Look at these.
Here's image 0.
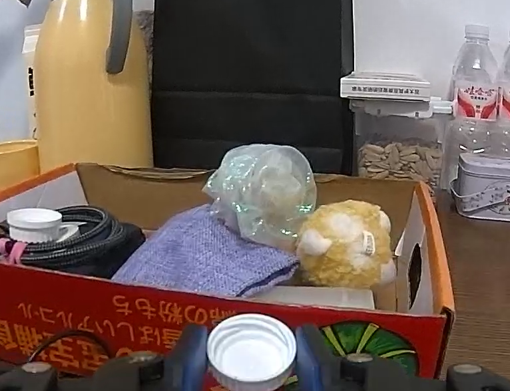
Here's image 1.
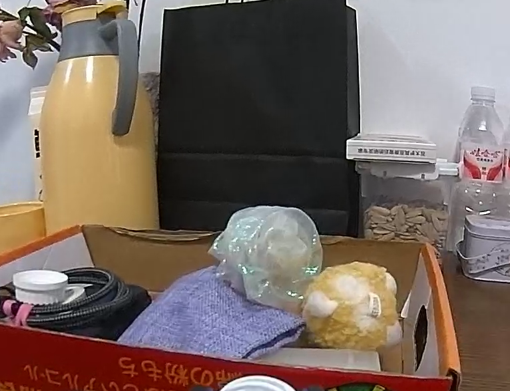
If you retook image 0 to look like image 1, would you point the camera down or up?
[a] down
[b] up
[b]
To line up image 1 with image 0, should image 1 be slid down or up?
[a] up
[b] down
[a]
